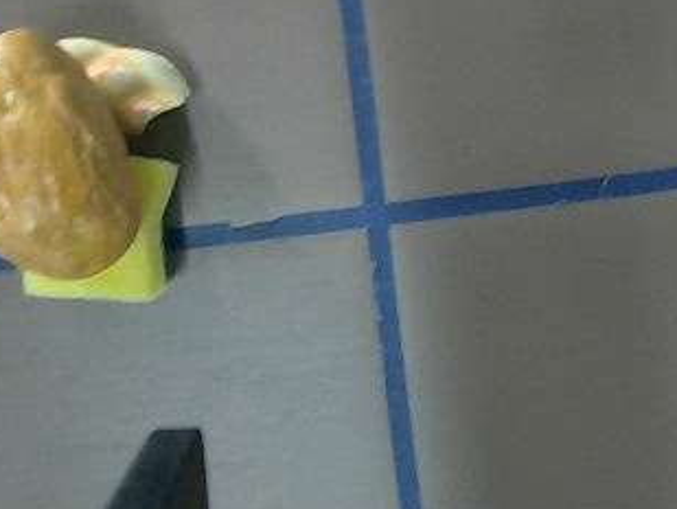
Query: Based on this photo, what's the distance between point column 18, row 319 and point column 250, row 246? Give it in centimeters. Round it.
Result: Around 11 centimeters, point to point.
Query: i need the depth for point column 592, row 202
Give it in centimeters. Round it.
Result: Roughly 44 centimeters from the viewpoint.
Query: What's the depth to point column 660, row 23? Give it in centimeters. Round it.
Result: About 43 centimeters from the camera.
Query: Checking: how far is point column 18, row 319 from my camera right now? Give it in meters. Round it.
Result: About 0.47 meters from the camera.
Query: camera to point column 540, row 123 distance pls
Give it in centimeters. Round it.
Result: It's 44 centimeters away.
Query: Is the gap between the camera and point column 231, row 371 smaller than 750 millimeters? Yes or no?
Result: yes
